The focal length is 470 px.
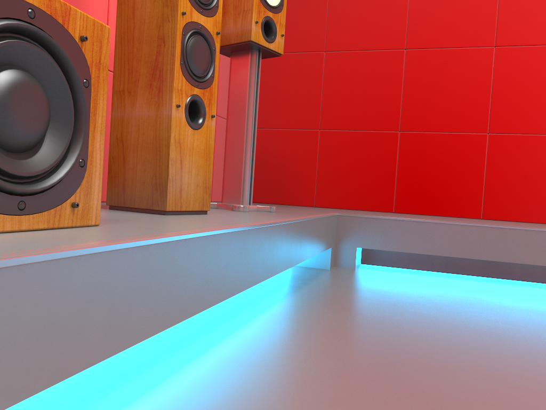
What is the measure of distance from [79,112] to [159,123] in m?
0.51

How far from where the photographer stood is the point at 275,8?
1869 millimetres

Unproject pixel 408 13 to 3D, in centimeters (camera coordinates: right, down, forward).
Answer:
(82, -116, 288)

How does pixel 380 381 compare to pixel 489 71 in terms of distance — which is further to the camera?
pixel 489 71

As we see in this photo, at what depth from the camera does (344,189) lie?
3.00 m

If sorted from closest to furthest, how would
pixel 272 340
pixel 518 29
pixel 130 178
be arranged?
pixel 272 340 < pixel 130 178 < pixel 518 29

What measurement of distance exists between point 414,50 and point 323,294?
1905mm

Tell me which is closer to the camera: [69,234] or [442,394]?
[69,234]

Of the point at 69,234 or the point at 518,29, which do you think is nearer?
the point at 69,234

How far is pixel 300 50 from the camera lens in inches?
121

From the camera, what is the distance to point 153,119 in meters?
1.30

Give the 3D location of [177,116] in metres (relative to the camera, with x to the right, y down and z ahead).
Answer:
(-0.26, -0.24, 1.29)

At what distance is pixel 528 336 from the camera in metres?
1.23

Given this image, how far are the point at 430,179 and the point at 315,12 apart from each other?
4.23 ft

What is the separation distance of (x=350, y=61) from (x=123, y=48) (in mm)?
1923

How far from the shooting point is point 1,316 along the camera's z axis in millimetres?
458

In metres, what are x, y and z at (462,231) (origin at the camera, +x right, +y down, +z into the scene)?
(0.82, 0.11, 2.05)

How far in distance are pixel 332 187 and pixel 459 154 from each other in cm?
78

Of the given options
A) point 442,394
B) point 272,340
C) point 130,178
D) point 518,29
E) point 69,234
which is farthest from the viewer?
point 518,29

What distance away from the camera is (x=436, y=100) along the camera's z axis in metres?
2.83

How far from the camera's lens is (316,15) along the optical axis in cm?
305

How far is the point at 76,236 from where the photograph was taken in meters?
0.69

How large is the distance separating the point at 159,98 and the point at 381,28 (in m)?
2.07
